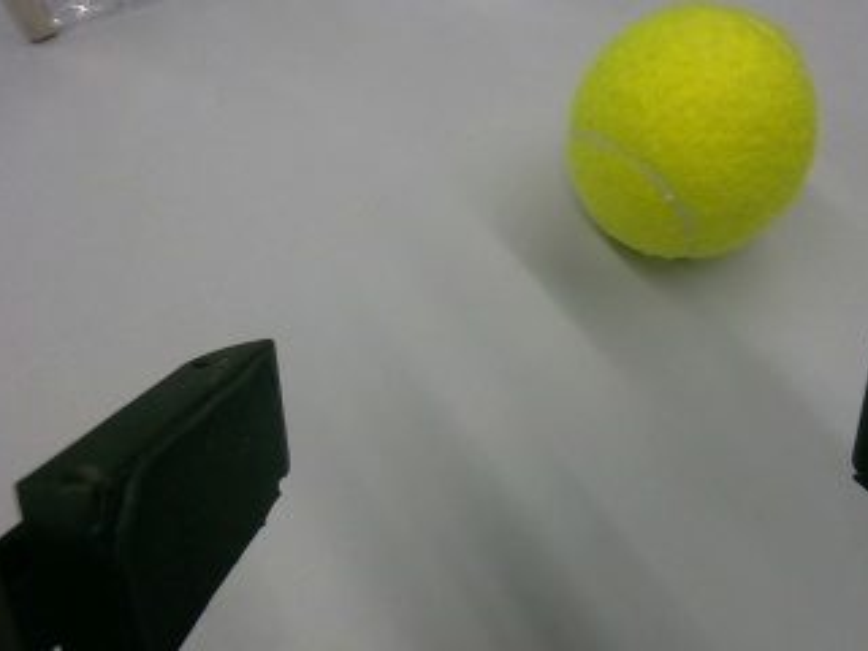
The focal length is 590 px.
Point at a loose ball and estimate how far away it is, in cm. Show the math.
Pixel: (690, 128)
Endpoints: (570, 131), (817, 131)
Span in pixels = 817 - 570 = 247 px
Actual span: about 6.1 cm
Distance from the camera = focal length * actual span / span in pixels = 590 * 6.1 / 247 = 14.6 cm
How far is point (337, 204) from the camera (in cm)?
19.1
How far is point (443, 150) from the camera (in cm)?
20.3
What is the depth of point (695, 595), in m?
0.140
